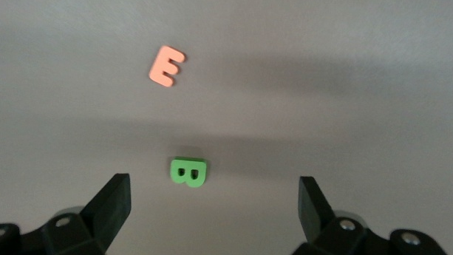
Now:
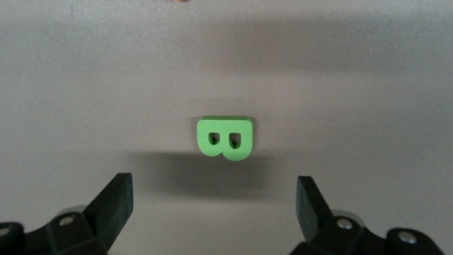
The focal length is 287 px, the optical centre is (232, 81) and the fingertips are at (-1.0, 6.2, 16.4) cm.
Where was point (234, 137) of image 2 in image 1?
[194, 172]
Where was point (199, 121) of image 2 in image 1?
[173, 160]
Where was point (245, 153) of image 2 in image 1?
[200, 182]
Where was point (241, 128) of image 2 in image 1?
[199, 167]
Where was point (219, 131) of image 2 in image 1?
[185, 167]
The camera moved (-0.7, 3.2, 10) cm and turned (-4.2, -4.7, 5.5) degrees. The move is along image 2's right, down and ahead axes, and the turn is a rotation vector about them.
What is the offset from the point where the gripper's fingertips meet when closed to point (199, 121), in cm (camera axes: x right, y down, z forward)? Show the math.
In image 1: (173, 160)
Lens distortion: small
With the camera's turn undone = (173, 160) rotated by (4.2, 4.7, -5.5) degrees = (205, 141)
Parallax in y = 141 - 121 = 20 px
Pixels from centre = 141 - 81 = 60 px
Depth = (focal length * move down - pixels from centre * move ahead) / parallax = (287 * 3.2 - 60 * 10) / 20 = (918.4 - 600) / 20 = 318.4 / 20 = 15.9 cm
Right of the camera = (x - centre x) * depth / focal length = (199 - 232) * 15.9 / 287 = -1.8 cm
Down from the camera = (y - centre y) * depth / focal length = (121 - 81) * 15.9 / 287 = 2.2 cm
From the fingertips = (right, down, depth) - fingertips = (-1.8, 2.2, 15.9) - (-1.0, 6.2, 16.4) = (-0.8, -4.0, -0.5) cm
If I closed now, would that point be between the fingertips? no
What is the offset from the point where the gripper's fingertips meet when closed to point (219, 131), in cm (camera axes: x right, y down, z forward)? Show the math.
In image 1: (185, 167)
Lens distortion: small
With the camera's turn undone = (185, 167) rotated by (4.2, 4.7, -5.5) degrees = (217, 147)
Parallax in y = 147 - 131 = 16 px
Pixels from centre = 147 - 81 = 66 px
Depth = (focal length * move down - pixels from centre * move ahead) / parallax = (287 * 3.2 - 66 * 10) / 16 = (918.4 - 660) / 16 = 258.4 / 16 = 16.1 cm
Right of the camera = (x - centre x) * depth / focal length = (219 - 232) * 16.1 / 287 = -0.7 cm
Down from the camera = (y - centre y) * depth / focal length = (131 - 81) * 16.1 / 287 = 2.8 cm
From the fingertips = (right, down, depth) - fingertips = (-0.7, 2.8, 16.1) - (-1.0, 6.2, 16.4) = (0.3, -3.4, -0.3) cm
If I closed now, would that point be between the fingertips? no
